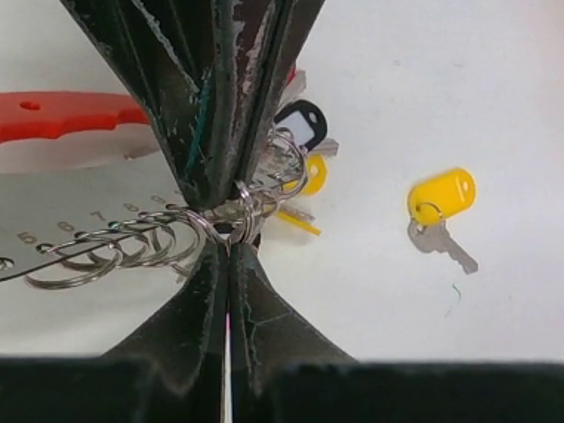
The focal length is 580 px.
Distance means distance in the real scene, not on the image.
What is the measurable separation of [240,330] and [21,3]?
17.3 cm

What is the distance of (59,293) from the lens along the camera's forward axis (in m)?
0.209

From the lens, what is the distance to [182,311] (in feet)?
0.317

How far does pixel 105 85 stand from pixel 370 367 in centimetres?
20.7

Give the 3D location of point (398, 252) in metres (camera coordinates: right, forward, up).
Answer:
(0.058, 0.294, -0.020)

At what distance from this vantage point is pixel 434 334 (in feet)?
1.000

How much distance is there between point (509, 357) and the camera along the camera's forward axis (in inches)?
13.14

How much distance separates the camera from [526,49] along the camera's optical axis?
349 millimetres

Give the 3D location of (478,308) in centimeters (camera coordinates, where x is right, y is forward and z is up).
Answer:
(10.5, 32.2, -5.2)

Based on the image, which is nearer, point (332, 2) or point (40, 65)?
point (40, 65)

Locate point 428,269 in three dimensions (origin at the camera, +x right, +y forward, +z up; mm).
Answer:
(74, 304, -30)

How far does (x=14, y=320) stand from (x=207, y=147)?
120 millimetres

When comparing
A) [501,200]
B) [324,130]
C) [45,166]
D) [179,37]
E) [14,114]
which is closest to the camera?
[179,37]

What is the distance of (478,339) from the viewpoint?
1.054 ft

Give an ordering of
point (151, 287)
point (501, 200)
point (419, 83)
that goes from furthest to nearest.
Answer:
point (501, 200) → point (419, 83) → point (151, 287)

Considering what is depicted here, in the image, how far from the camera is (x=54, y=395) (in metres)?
0.032

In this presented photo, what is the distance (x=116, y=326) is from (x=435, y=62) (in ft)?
0.693

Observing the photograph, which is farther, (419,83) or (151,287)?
(419,83)

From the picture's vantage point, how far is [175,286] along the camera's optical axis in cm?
23.2

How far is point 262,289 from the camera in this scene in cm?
10.9

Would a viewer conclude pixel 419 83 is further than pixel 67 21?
Yes

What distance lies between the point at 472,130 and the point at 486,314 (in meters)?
0.100

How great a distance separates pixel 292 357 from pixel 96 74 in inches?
6.78
